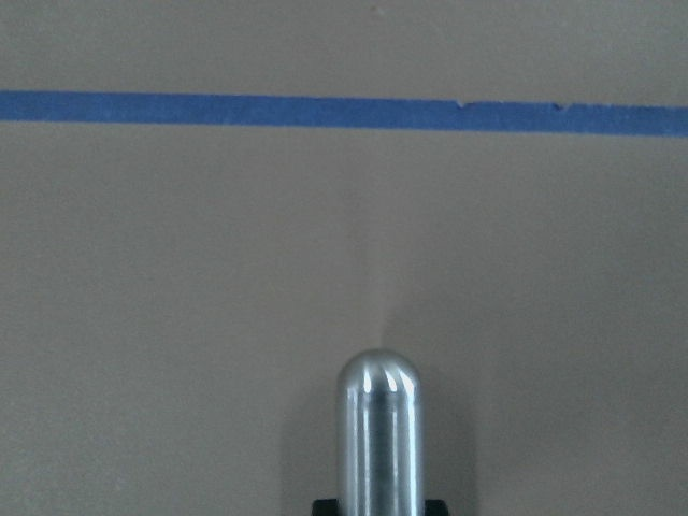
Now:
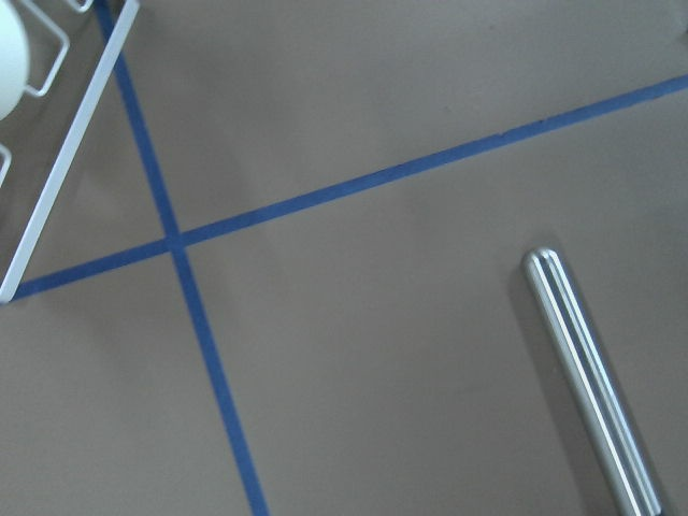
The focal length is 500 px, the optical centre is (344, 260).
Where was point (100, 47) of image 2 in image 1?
out of view
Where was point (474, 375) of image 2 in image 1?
out of view
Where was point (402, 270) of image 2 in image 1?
[154, 306]
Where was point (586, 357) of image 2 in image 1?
out of view
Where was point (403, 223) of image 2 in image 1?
[190, 215]
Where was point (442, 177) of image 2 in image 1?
[301, 152]
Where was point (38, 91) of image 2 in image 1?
out of view
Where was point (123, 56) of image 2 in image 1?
out of view
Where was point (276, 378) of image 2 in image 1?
out of view
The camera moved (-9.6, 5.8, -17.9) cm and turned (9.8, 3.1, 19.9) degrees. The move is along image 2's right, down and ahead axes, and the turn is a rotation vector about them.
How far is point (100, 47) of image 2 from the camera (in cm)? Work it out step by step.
Match in image 1: out of view, so can't triangulate
Depth by eye ≈ 34.5 cm
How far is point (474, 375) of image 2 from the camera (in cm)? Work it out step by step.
Match in image 1: out of view, so can't triangulate
Depth by eye ≈ 32.6 cm
